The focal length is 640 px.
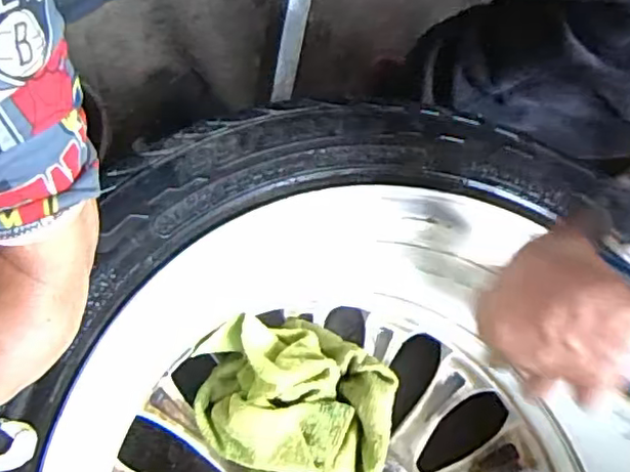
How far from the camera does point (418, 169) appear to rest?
1.402ft

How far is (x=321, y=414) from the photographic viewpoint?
18.10 inches

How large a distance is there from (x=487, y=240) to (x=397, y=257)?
57 mm

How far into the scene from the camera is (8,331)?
0.26 meters

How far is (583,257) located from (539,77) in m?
0.19

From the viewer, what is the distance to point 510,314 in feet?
1.22

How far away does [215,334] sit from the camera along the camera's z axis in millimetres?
466

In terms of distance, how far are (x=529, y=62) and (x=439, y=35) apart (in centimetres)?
8.8

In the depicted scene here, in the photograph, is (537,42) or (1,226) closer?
(1,226)

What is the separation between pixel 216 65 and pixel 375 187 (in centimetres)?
36.3

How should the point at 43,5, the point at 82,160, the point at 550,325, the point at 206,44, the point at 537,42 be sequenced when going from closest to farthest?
1. the point at 43,5
2. the point at 82,160
3. the point at 550,325
4. the point at 537,42
5. the point at 206,44

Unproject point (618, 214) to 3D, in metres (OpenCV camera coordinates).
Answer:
(0.130, -0.009, 0.312)

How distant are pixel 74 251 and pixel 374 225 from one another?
0.704ft

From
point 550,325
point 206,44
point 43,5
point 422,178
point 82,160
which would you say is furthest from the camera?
point 206,44

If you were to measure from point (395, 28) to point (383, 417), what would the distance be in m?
0.46

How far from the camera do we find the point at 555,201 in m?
0.46

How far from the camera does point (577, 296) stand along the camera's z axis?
34.3cm

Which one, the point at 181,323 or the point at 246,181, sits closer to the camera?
the point at 246,181

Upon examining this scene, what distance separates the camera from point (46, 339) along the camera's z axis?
268 mm

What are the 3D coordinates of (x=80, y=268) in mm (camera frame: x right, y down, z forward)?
(-106, 15, 276)

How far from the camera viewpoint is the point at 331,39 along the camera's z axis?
75.6 centimetres

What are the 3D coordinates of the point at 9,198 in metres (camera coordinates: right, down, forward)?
(-0.120, -0.015, 0.237)

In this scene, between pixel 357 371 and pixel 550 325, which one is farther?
pixel 357 371
